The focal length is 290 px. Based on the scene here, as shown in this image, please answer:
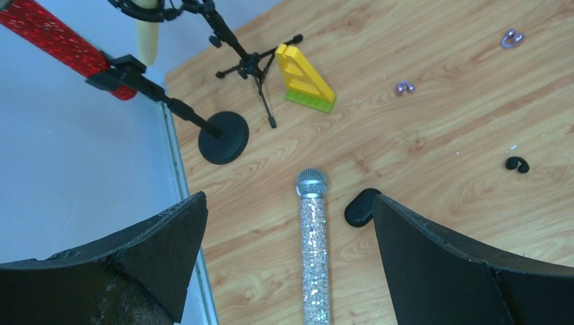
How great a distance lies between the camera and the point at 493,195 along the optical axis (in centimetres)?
39.8

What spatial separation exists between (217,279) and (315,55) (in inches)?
17.66

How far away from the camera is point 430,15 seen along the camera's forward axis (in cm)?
50.6

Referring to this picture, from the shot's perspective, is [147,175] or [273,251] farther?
[147,175]

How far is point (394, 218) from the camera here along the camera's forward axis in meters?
0.119

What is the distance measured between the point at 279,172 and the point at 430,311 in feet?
1.440

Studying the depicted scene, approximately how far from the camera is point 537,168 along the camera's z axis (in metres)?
0.389

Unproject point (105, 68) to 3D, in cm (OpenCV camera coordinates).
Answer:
(-23.7, -12.3, 36.8)

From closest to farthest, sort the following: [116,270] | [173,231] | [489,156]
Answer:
1. [116,270]
2. [173,231]
3. [489,156]

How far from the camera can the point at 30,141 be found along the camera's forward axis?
15.73 inches

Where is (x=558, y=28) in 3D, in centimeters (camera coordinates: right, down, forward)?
(39.3, -20.3, 42.8)

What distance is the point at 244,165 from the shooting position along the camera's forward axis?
1.810 ft

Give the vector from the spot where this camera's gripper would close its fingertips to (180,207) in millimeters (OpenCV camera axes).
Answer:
(-43, -1, -34)

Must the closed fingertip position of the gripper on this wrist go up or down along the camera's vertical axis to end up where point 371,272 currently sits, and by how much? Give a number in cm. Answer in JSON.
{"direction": "down", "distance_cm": 13.8}

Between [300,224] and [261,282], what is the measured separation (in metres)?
0.125

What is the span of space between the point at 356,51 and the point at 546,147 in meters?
0.328

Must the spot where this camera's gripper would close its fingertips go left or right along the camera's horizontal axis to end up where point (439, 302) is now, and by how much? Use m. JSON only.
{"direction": "right", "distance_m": 0.044}

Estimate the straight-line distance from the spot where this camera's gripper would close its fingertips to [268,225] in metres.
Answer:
0.364

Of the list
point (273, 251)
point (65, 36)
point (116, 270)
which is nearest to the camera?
point (116, 270)

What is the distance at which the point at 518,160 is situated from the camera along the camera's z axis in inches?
15.54

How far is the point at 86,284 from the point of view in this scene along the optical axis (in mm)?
61

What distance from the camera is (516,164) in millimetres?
389

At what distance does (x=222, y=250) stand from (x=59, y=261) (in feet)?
1.567

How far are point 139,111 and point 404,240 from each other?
0.687m

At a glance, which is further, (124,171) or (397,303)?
(124,171)

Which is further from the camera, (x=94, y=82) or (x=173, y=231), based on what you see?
(x=94, y=82)

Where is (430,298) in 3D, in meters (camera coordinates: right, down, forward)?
(0.042, 0.041, 0.089)
